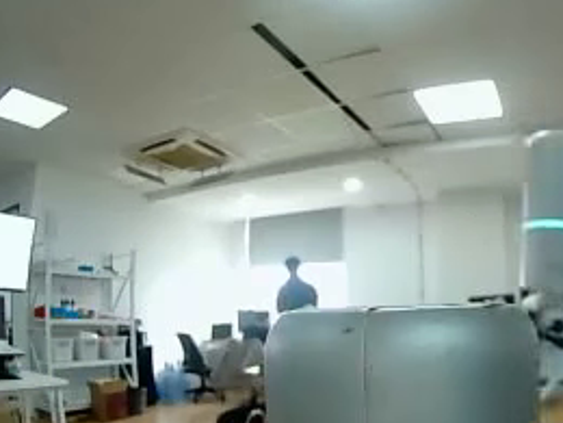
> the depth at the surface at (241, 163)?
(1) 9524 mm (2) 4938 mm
(2)
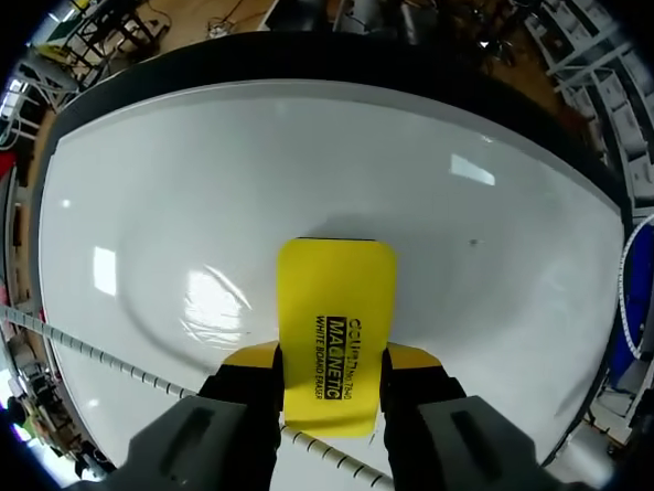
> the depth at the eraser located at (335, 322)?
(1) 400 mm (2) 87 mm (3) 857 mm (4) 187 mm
(2)
